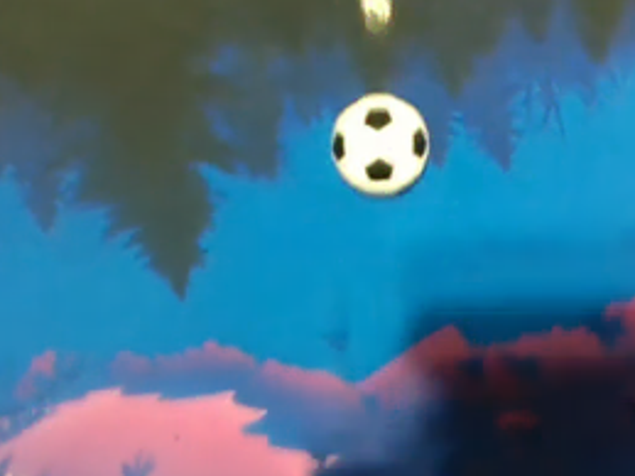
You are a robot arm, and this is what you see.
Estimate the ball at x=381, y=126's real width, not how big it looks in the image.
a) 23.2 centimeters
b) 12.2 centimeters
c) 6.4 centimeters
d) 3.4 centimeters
d
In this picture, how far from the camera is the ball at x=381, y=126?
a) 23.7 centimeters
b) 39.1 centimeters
b
